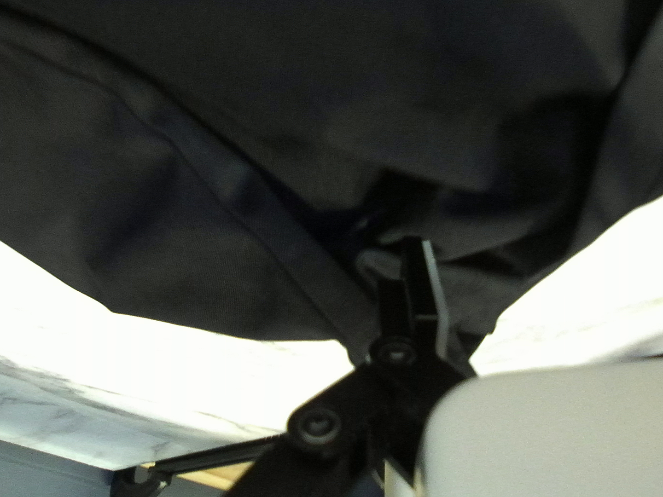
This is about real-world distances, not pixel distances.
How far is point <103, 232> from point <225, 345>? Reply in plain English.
The estimated distance from point <225, 345> to point <103, 232> is 144 mm.
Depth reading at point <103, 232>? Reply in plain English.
In this image, the depth of point <103, 232> is roughly 211 mm.
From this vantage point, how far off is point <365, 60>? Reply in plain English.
Looking through the camera, point <365, 60> is about 145 mm away.
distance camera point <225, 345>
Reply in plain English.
Point <225, 345> appears at a camera distance of 334 mm.
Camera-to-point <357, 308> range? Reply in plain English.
The z-distance from the camera to point <357, 308> is 182 mm.
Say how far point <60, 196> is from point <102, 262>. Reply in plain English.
The segment joining point <60, 196> and point <102, 262> has a length of 32 mm.
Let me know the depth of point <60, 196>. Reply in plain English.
The z-distance from the camera to point <60, 196> is 204 mm.
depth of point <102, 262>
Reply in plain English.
The camera's distance to point <102, 262> comes out to 219 mm.
